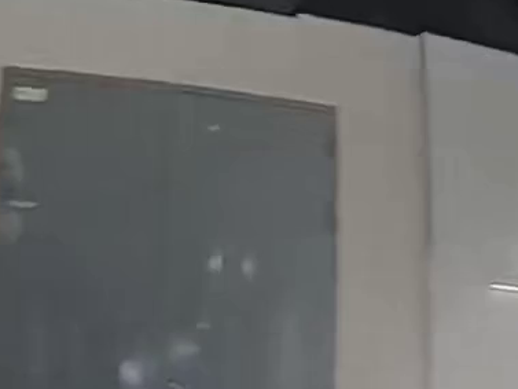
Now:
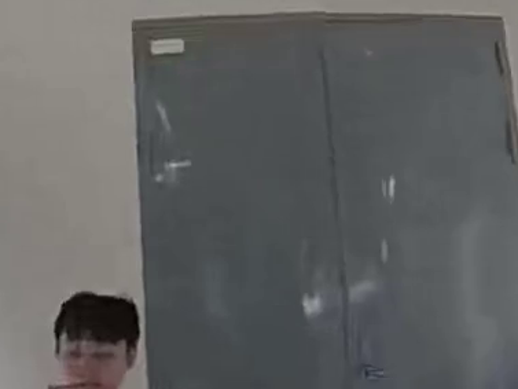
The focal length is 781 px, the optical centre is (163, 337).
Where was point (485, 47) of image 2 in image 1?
[320, 133]
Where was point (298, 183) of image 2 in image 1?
[131, 235]
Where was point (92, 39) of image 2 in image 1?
out of view
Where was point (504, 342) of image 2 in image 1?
out of view
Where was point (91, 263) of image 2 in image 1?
out of view
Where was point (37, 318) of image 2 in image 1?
out of view
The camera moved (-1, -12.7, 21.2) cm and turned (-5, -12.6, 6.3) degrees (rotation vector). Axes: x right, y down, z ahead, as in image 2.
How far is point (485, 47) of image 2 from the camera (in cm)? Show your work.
In image 1: (320, 133)
Lens distortion: too large to triangulate
Estimated depth: about 273.9 cm
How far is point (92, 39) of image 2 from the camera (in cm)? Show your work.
In image 1: out of view, so can't triangulate
Estimated depth: about 279.6 cm
